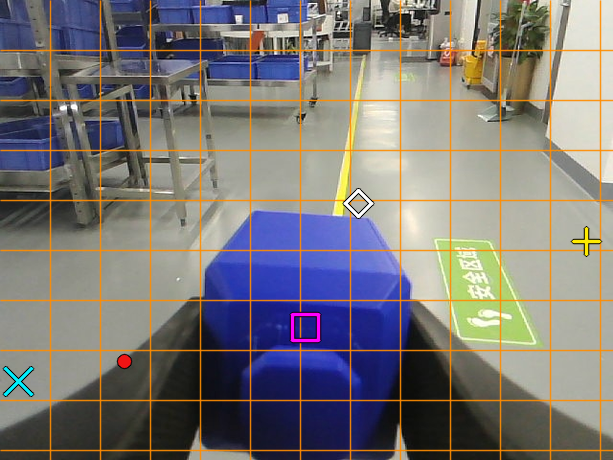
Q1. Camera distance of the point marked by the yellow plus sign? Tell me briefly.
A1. 7.5 feet from the camera.

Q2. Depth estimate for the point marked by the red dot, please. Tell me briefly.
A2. Depth: 0.3 feet.

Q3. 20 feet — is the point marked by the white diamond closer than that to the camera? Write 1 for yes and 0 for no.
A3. 1

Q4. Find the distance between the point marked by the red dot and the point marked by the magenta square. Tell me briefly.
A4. Straight line: 0.1 feet.

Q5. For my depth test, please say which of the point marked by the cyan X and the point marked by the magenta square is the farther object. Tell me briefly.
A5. It would be the point marked by the cyan X.

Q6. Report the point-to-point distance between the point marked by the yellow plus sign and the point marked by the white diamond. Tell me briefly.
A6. Approximately 3.8 feet.

